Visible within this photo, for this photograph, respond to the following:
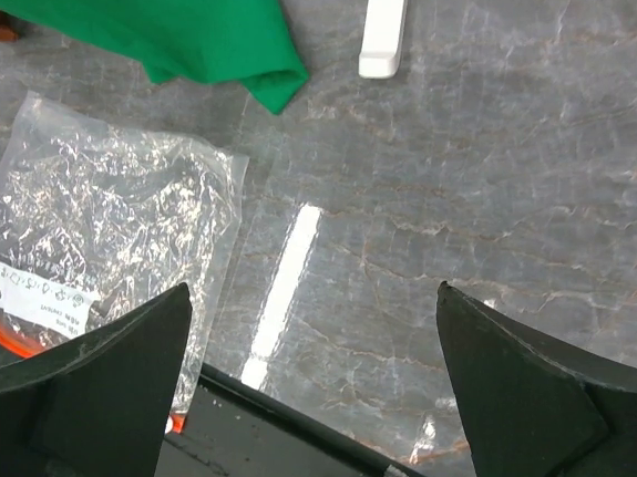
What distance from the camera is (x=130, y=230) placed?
15.86 inches

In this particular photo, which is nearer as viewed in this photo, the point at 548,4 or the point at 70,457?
the point at 70,457

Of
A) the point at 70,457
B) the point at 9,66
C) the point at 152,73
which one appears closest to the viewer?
the point at 70,457

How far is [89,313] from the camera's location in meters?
0.394

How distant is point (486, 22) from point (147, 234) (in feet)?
1.128

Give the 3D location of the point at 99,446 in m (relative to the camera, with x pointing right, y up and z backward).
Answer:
(-0.044, -0.042, -0.087)

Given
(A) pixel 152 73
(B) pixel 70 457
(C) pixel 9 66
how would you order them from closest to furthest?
(B) pixel 70 457 < (A) pixel 152 73 < (C) pixel 9 66

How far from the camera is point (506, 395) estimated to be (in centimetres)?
9.5

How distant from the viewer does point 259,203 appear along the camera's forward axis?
15.20 inches

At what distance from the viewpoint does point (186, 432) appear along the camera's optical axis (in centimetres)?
39.3

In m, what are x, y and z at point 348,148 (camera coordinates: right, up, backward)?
(0.025, 0.076, -0.365)

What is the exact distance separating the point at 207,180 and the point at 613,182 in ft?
1.071

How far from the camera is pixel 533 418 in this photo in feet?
0.273

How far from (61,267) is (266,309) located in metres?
0.197

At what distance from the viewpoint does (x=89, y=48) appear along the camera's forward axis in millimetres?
453

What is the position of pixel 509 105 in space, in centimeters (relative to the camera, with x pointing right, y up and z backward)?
(14.6, 10.2, -33.0)

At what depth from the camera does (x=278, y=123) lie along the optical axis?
1.263 feet

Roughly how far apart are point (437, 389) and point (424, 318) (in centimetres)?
5.5

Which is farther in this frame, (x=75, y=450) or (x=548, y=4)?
(x=548, y=4)

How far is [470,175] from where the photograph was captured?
336mm

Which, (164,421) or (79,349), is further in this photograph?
(164,421)

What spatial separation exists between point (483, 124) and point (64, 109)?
0.410 meters

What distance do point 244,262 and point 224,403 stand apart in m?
0.126
